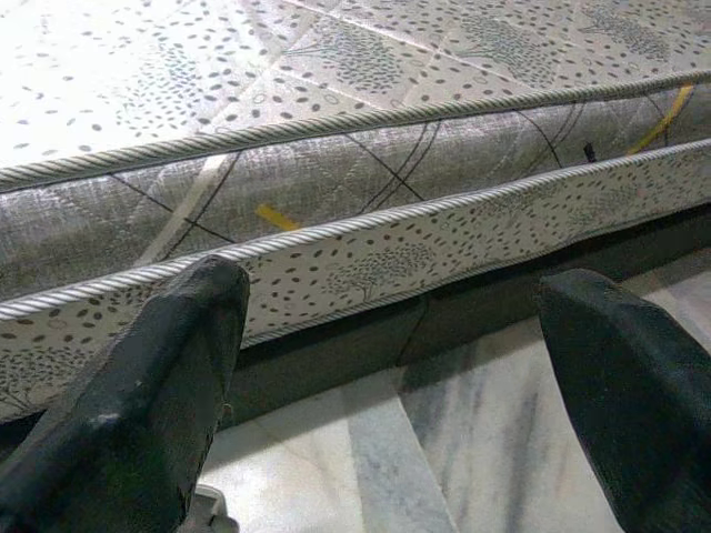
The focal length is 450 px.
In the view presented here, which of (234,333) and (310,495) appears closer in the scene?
(234,333)

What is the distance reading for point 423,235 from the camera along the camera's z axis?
0.382m

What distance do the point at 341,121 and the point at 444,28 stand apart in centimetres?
18.6

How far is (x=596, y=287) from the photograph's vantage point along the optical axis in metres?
0.085

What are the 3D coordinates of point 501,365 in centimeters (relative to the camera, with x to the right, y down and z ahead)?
(23.0, 16.4, 71.6)

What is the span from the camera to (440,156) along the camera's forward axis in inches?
13.15

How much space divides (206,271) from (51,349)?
27.4 cm

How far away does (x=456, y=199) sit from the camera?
1.163ft

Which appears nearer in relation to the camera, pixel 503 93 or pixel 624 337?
pixel 624 337

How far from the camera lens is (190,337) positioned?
6.8 cm

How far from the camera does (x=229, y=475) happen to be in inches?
22.11

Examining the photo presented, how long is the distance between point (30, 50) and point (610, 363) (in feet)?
1.275

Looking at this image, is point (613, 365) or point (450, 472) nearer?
point (613, 365)

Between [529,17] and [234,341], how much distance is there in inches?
19.35

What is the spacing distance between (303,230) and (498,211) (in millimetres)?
185

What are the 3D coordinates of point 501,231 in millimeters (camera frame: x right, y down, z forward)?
(142, -30, 442)

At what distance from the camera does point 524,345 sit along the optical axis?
0.743 metres

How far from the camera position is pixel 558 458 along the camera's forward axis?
651mm

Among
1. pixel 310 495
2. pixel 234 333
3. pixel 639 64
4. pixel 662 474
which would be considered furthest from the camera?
pixel 310 495

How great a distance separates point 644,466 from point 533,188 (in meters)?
0.361

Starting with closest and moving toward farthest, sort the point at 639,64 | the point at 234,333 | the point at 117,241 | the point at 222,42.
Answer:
the point at 234,333 < the point at 117,241 < the point at 222,42 < the point at 639,64

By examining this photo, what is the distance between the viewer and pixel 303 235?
31.4 centimetres

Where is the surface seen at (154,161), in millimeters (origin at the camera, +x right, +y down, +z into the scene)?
(-115, -58, 260)
